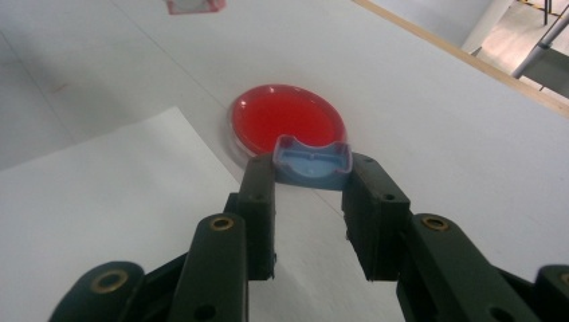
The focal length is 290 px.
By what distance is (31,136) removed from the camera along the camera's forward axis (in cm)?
16.2

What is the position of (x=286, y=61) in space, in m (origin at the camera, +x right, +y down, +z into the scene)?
(0.002, -0.092, 0.268)

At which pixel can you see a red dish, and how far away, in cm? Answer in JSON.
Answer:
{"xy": [285, 121], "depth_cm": 19.3}

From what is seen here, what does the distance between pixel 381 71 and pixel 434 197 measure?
0.15m

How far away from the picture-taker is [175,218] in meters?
0.15

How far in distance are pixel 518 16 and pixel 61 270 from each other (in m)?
3.81

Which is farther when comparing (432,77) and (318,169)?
(432,77)

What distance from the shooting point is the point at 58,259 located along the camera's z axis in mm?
124

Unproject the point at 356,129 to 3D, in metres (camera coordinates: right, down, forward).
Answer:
(0.055, -0.024, 0.223)

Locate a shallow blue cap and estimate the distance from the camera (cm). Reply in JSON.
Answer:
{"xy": [312, 160], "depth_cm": 8.5}

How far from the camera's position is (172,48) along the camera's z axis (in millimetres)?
245

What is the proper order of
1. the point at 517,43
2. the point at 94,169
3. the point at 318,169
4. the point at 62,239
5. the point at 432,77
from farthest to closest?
the point at 517,43
the point at 432,77
the point at 94,169
the point at 62,239
the point at 318,169

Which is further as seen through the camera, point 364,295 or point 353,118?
point 353,118

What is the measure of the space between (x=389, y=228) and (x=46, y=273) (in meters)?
0.14

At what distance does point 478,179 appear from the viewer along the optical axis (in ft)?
0.70

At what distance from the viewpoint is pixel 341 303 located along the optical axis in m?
0.14

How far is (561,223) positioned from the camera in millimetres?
200

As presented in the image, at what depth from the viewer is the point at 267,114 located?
0.19 m

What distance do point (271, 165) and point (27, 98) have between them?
0.19 metres
